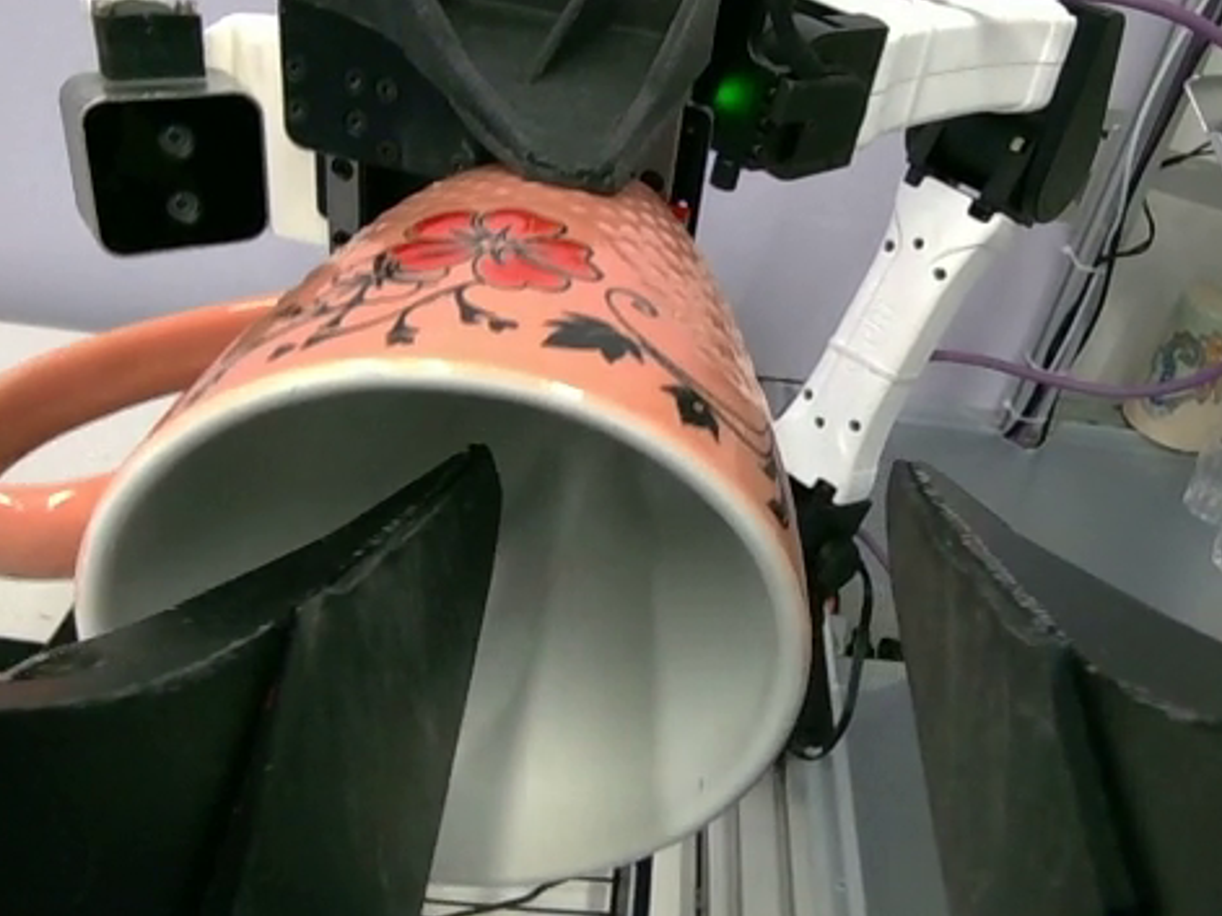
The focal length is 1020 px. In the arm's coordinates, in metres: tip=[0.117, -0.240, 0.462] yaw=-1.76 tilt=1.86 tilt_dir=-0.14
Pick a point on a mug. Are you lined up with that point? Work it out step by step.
Mug: at (556, 377)
Going straight down, the gripper lands at: (690, 475)
Gap right in the image ≈ -0.016 m
Gap up in the image ≈ -0.036 m (measured in the arm's xy plane; from this camera angle, the point appears above the landing spot)
Image right, in the arm's axes = (cos(yaw), sin(yaw)) = (cos(-1.76), sin(-1.76)) = (-0.188, -0.982)
Image up, in the arm's axes = (-sin(yaw), cos(yaw)) = (0.982, -0.188)
Move = gap right · image right + gap up · image up = -0.016 · (-0.188, -0.982) + (-0.036) · (0.982, -0.188) = (-0.032, 0.022) m
New position = tip + move = (0.117, -0.240) + (-0.032, 0.022) = (0.085, -0.218) m
Length of the move = √((-0.032)² + 0.022²) = 0.039 m
Lined up (within 0.02 m)? 0.039 ≥ 0.02, so no
